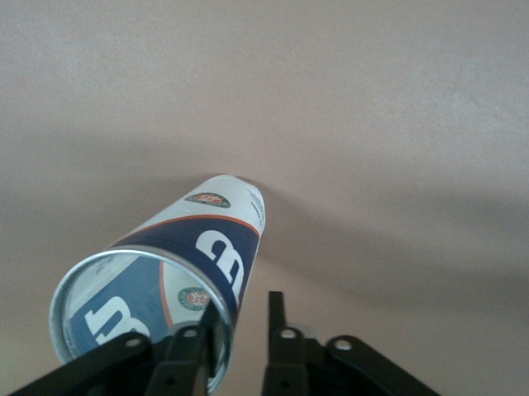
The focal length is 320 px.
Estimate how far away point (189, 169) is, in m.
0.320
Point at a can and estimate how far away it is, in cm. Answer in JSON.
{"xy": [151, 284], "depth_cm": 18.1}
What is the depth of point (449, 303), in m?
0.332
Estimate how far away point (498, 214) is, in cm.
30.8
